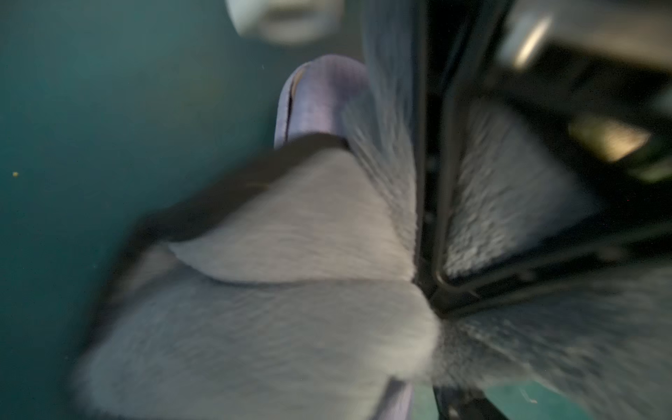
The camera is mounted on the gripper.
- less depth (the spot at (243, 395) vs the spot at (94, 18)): The spot at (243, 395).
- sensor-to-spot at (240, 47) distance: 121 millimetres.
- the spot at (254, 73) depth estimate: 121 millimetres.
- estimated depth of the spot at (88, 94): 107 millimetres.
